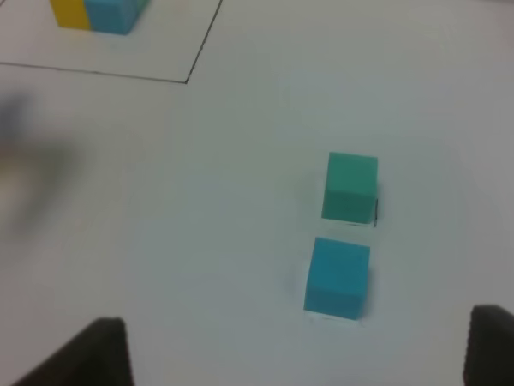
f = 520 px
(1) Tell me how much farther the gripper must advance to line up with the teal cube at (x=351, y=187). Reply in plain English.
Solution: Looks like 281 mm.
